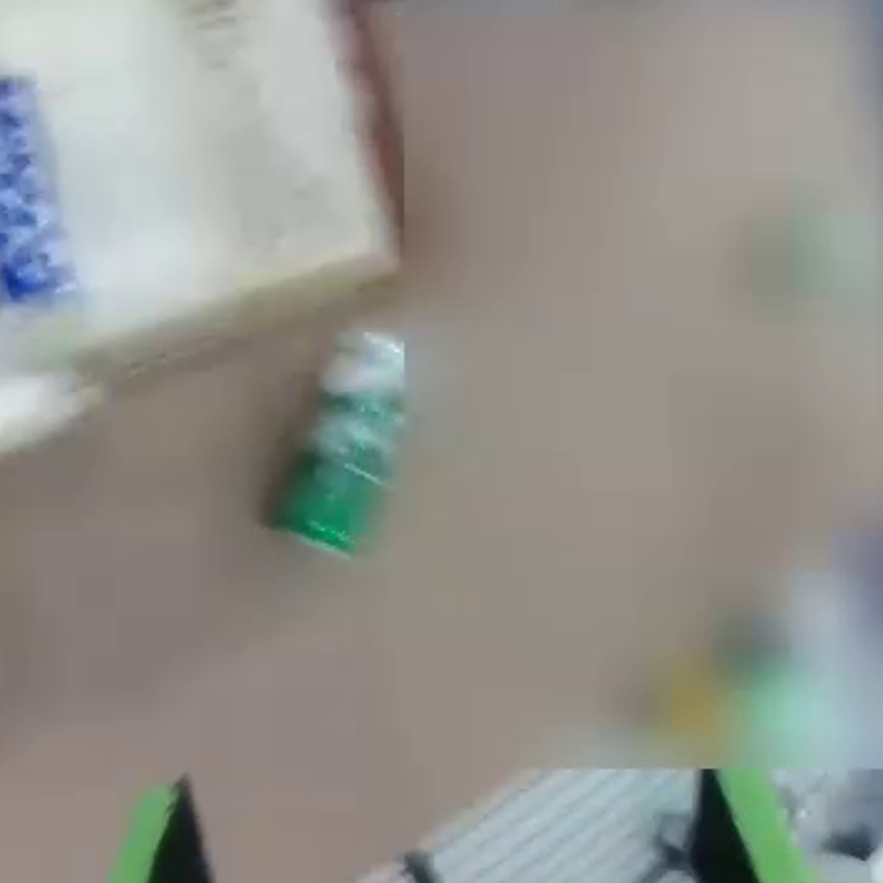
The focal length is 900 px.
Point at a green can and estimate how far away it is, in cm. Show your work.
Position in the image: (331, 499)
Endpoints: (315, 546), (389, 338)
Apparent size = √((389 − 315)² + (546 − 338)²) = 221 px
True size ≈ 13.0 cm
Distance = focal length × true size / apparent size = 900 × 13.0 / 221 = 52.9 cm
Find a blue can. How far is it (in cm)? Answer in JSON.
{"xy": [6, 182], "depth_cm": 40.2}
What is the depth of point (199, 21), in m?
0.44
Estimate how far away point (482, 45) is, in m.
0.57
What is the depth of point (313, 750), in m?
0.59
